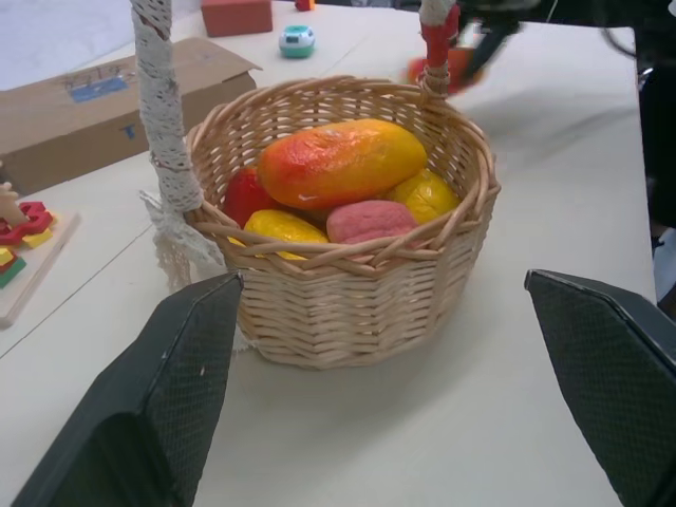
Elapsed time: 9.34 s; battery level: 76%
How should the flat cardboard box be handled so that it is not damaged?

Gently, without crushing its sides.

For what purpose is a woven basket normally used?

A woven basket is normally used for holding and carrying items.

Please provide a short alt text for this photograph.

A robotic gripper faces a wicker basket of colourful fruit-like objects on a white table.

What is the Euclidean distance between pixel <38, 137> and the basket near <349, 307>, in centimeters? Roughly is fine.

roughly 40 centimetres

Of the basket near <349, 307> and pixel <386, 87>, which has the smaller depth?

the basket near <349, 307>

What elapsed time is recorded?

The recorded elapsed time is 9.34 s.

